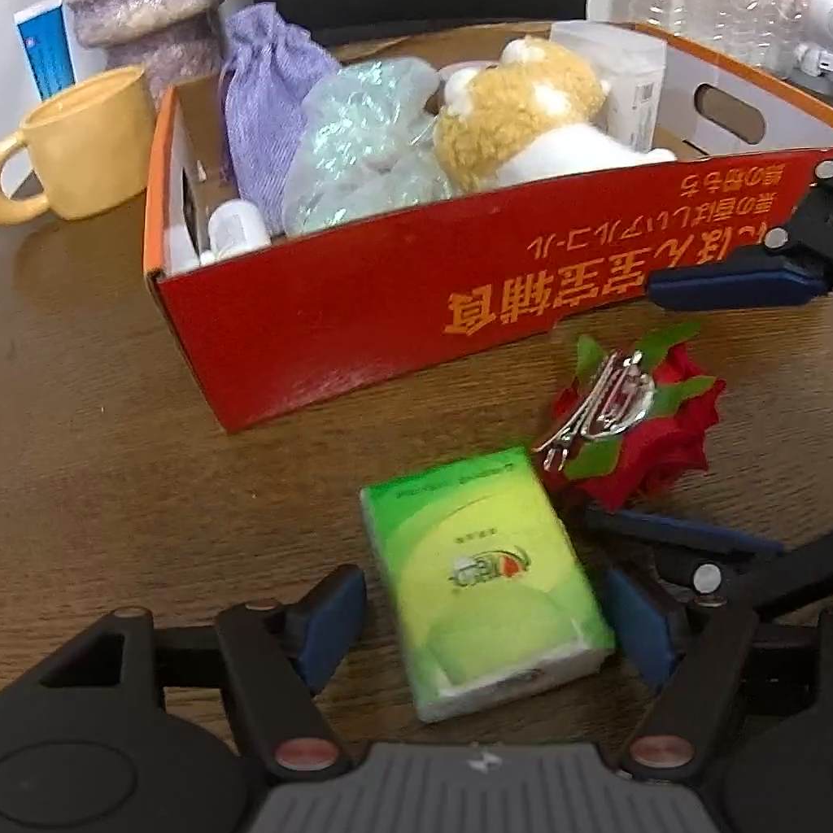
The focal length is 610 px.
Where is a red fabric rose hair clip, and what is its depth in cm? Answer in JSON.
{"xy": [635, 418], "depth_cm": 16.2}
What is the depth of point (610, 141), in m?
0.24
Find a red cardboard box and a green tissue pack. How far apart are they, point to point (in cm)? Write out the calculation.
Red cardboard box: at (412, 296), depth ≈ 19.3 cm
Green tissue pack: at (489, 581), depth ≈ 14.5 cm
Offset in the image plane ≈ 8.4 cm
Depth offset = 19.3 - 14.5 = 4.8 cm
Total distance = √(offset in the image plane² + depth offset²) = √(8.4² + 4.8²) = 9.7 cm
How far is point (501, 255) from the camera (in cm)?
19.5
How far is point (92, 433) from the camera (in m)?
0.20
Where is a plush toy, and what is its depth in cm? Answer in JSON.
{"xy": [534, 117], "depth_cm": 22.9}
